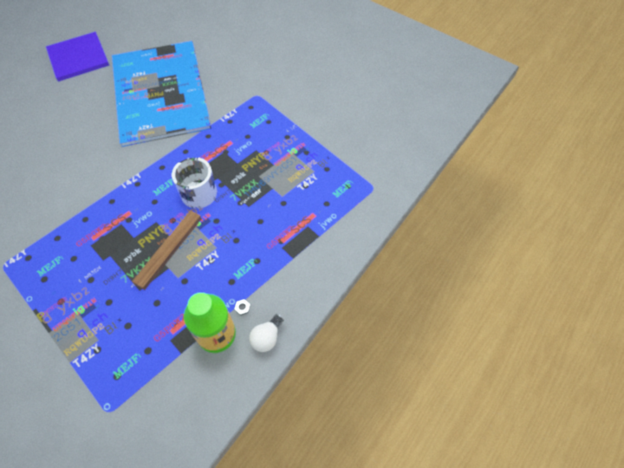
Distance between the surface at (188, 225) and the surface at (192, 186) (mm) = 66 mm
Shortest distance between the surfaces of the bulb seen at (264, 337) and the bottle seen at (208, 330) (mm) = 24 mm
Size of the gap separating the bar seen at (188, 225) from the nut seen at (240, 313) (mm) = 139 mm
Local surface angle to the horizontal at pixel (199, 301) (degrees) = 0 degrees
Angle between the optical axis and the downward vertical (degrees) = 30 degrees
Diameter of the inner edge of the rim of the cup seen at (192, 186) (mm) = 56 mm
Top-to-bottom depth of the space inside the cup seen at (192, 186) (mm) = 57 mm
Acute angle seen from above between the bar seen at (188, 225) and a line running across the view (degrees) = 60 degrees
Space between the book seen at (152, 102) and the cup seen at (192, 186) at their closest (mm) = 110 mm
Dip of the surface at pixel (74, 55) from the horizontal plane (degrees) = 0 degrees
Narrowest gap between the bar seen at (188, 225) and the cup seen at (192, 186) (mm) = 11 mm
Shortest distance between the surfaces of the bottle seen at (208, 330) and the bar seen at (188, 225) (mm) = 109 mm
